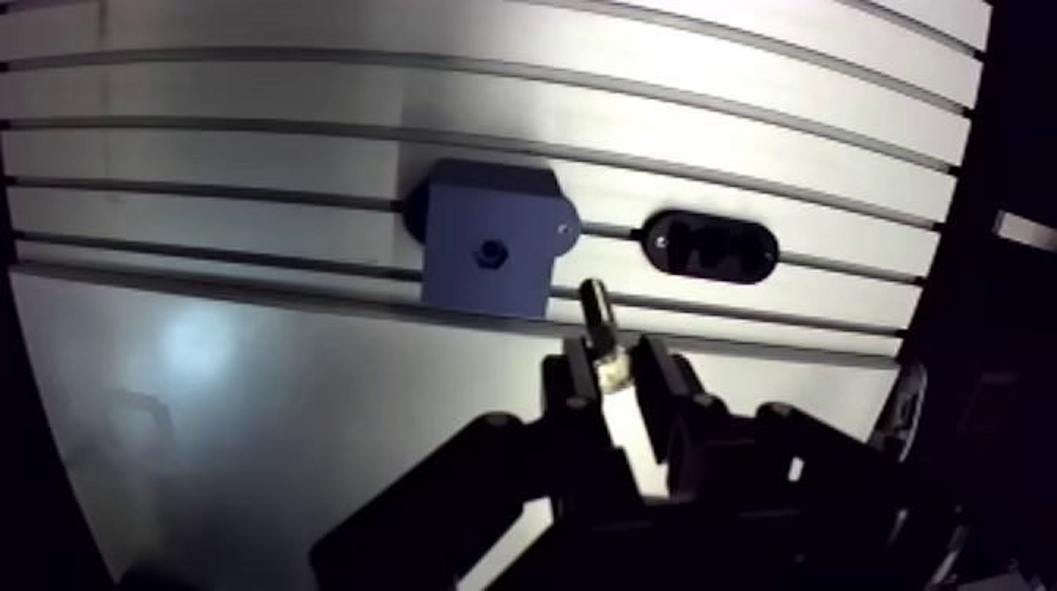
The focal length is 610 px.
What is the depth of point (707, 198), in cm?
39.8
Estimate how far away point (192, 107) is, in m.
0.36
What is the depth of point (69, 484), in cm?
52.9
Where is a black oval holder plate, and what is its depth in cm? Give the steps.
Pixel: (699, 245)
Edges: (703, 277), (712, 216)
Size in pixels = sqrt((712 - 703)^2 + (277 - 216)^2) = 62 px
Actual size ≈ 4.3 cm
Depth = focal length * actual size / size in pixels = 610 * 4.3 / 62 = 42.3 cm
